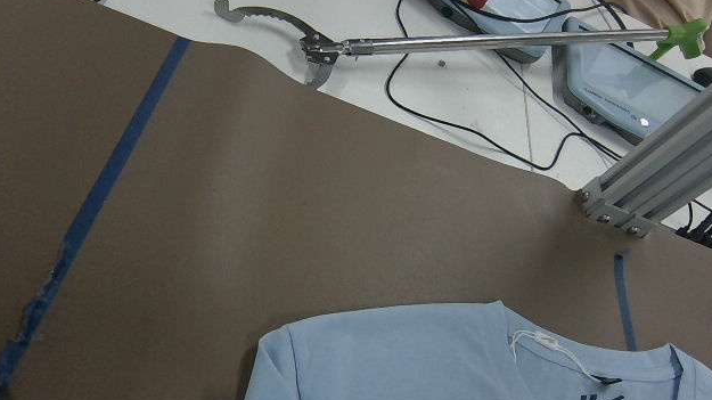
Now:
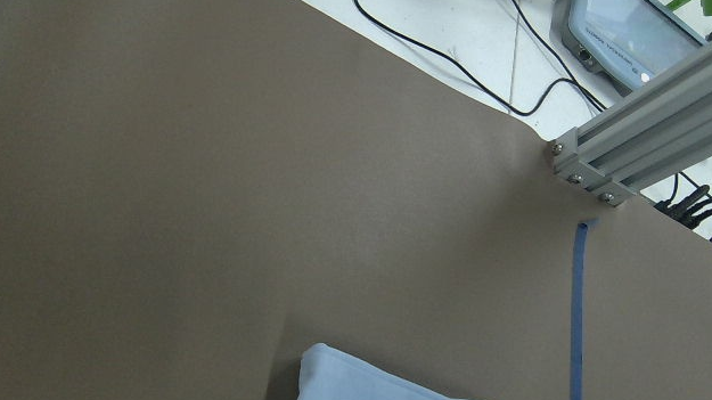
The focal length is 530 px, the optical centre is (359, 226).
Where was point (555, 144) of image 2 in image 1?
[582, 192]
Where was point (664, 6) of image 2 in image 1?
[648, 57]
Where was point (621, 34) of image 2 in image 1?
[615, 87]
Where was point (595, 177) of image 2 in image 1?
[621, 215]
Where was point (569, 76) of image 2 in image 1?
[577, 130]
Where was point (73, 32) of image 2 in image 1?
[216, 160]
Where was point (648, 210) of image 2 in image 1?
[671, 236]
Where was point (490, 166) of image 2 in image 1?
[533, 217]
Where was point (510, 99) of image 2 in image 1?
[531, 158]
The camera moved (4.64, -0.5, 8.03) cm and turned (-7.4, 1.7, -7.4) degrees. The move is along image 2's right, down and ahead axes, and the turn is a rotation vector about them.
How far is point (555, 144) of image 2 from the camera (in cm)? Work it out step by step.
In image 1: (582, 192)
Lens distortion: small
Corrected for the turn = (582, 192) rotated by (7.4, -1.7, 7.4) degrees = (573, 152)
Disparity in x = 573 - 555 = 18 px
Pixels from centre = 573 - 359 = 214 px
Depth = (focal length * move right - pixels from centre * move ahead) / disparity = (530 * 4.64 - 214 * 8.03) / 18 = (2459.2 - 1718.42) / 18 = 740.78 / 18 = 41.2 cm
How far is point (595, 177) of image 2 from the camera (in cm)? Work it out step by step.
In image 1: (621, 215)
Lens distortion: small
Corrected for the turn = (621, 215) rotated by (7.4, -1.7, 7.4) degrees = (607, 180)
Disparity in x = 607 - 595 = 12 px
Pixels from centre = 607 - 359 = 248 px
Depth = (focal length * move right - pixels from centre * move ahead) / disparity = (530 * 4.64 - 248 * 8.03) / 12 = (2459.2 - 1991.44) / 12 = 467.76 / 12 = 39.0 cm
